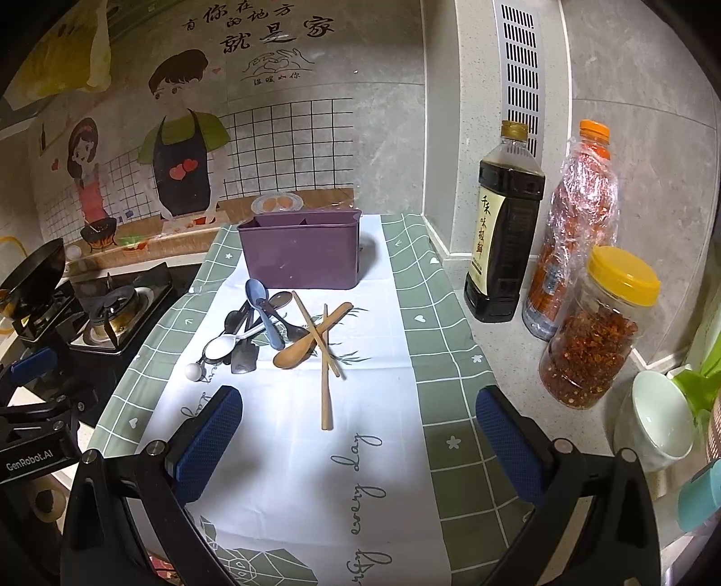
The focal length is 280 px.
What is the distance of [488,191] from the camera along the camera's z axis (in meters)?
0.289

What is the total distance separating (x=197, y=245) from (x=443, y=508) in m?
0.692

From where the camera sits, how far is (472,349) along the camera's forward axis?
0.309m

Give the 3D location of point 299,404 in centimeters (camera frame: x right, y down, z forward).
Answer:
(-6.1, 9.9, 26.4)

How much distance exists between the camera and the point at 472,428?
0.755 ft

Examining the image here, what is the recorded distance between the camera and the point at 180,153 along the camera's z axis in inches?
18.00

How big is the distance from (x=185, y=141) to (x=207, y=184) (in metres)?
0.123

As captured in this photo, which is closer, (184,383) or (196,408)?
(196,408)

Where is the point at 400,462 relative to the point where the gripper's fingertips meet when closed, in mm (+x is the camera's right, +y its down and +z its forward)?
(34, 98, 80)

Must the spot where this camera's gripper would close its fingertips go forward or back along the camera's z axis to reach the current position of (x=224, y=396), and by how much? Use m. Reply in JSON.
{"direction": "back", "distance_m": 0.036}

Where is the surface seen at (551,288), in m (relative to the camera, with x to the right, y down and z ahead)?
(0.239, -0.022, 0.285)

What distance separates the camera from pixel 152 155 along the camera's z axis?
1.469 ft

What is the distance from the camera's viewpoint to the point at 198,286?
0.450 m

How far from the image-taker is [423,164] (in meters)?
0.504

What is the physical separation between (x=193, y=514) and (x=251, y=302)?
30.7 cm

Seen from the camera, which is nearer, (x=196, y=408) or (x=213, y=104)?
(x=196, y=408)

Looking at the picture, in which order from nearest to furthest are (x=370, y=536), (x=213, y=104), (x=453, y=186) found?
(x=370, y=536) → (x=453, y=186) → (x=213, y=104)

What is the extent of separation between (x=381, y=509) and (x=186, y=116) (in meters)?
0.732

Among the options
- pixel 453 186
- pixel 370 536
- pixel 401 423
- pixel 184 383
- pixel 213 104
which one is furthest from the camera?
pixel 213 104

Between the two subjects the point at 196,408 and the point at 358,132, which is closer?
the point at 196,408

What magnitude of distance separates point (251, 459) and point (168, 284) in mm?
406

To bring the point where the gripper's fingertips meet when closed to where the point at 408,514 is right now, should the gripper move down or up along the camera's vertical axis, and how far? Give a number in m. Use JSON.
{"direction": "down", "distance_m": 0.125}

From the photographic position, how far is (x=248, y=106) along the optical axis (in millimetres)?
418

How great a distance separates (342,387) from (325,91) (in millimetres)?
517

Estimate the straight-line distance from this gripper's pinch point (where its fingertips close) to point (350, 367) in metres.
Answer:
0.177

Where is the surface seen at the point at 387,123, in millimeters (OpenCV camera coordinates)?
(55, -357, 456)

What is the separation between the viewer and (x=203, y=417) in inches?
3.11
